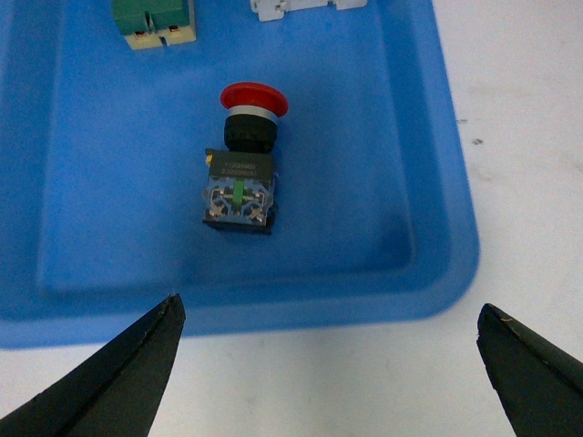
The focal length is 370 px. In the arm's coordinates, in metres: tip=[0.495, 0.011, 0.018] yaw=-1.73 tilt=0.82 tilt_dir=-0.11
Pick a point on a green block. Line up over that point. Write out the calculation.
Green block: pixel (153, 15)
Where the gripper would land: (316, 313)
Gap right in the image ≈ -0.092 m
Gap up in the image ≈ 0.163 m
Image right, in the arm's axes = (cos(yaw), sin(yaw)) = (cos(-1.73), sin(-1.73)) = (-0.159, -0.987)
Image up, in the arm's axes = (-sin(yaw), cos(yaw)) = (0.987, -0.159)
Move = gap right × image right + gap up × image up = -0.092 × (-0.159, -0.987) + 0.163 × (0.987, -0.159) = (0.176, 0.065) m
Goal = tip + move = (0.495, 0.011) + (0.176, 0.065) = (0.671, 0.076) m
Distance to move = √(0.176² + 0.065²) = 0.188 m
Lined up to begin with (within 0.02 m)? 0.188 ≥ 0.02, so no
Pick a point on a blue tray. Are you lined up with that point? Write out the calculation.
Blue tray: pixel (90, 182)
Where the gripper would land: (316, 313)
Gap right in the image ≈ -0.134 m
Gap up in the image ≈ 0.075 m
Image right, in the arm's axes = (cos(yaw), sin(yaw)) = (cos(-1.73), sin(-1.73)) = (-0.159, -0.987)
Image up, in the arm's axes = (-sin(yaw), cos(yaw)) = (0.987, -0.159)
Move = gap right × image right + gap up × image up = -0.134 × (-0.159, -0.987) + 0.075 × (0.987, -0.159) = (0.095, 0.120) m
Goal = tip + move = (0.495, 0.011) + (0.095, 0.120) = (0.590, 0.131) m
Distance to move = √(0.095² + 0.120²) = 0.153 m
Lined up (within 0.02 m)? 0.153 ≥ 0.02, so no
